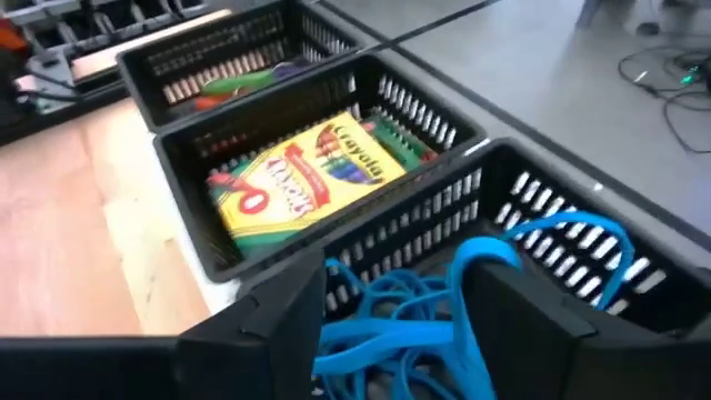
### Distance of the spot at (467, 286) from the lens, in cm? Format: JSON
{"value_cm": 10.0}

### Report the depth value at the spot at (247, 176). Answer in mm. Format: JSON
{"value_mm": 212}

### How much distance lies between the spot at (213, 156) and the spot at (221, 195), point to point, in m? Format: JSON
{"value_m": 0.037}

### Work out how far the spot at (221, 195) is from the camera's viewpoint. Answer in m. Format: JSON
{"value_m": 0.205}

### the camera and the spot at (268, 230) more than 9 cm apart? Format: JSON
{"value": true}

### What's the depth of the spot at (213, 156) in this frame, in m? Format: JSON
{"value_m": 0.229}

